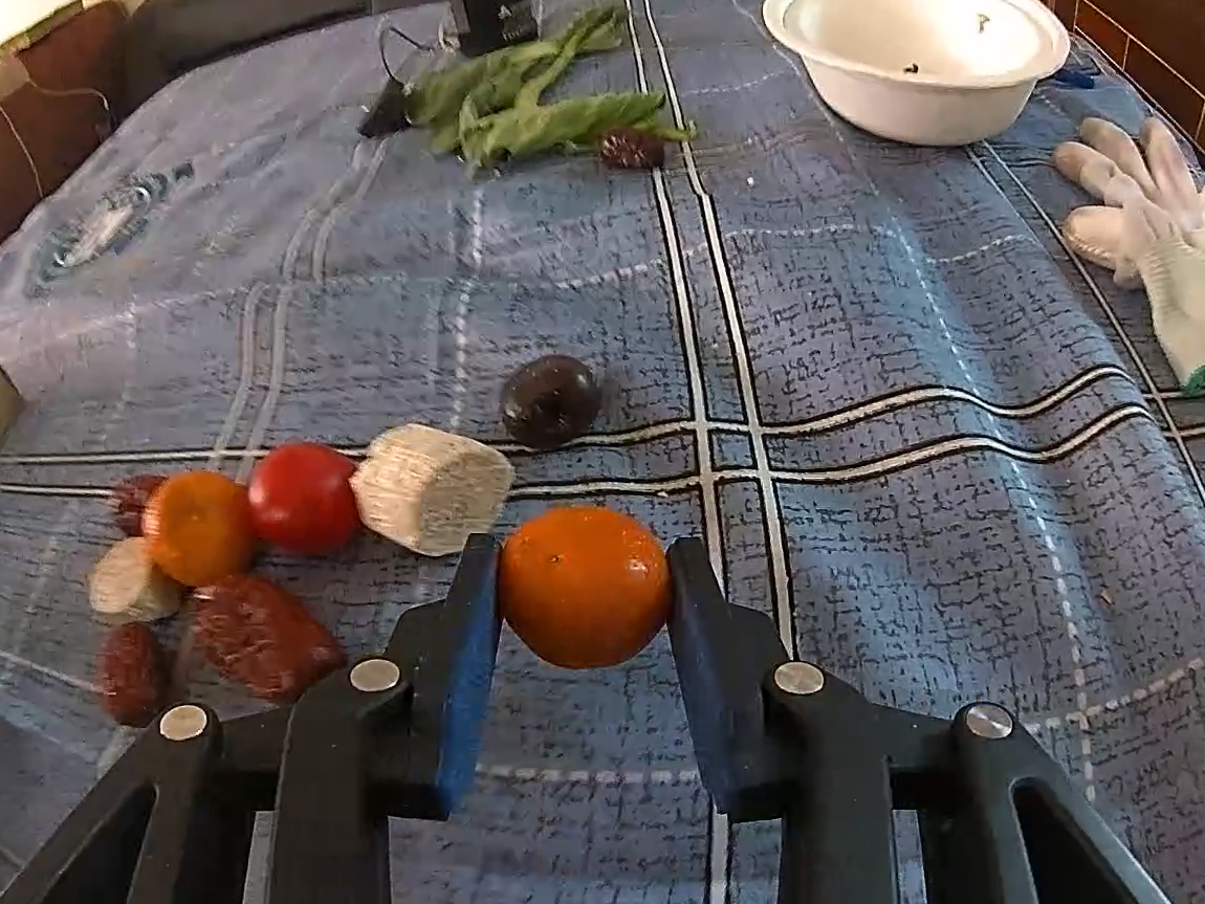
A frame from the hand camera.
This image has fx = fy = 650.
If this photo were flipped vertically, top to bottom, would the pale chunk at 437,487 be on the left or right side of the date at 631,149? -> left
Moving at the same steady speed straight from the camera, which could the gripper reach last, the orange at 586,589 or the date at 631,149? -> the date
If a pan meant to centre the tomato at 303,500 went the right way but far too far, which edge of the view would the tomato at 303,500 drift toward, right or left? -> right
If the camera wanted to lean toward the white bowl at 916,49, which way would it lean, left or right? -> right
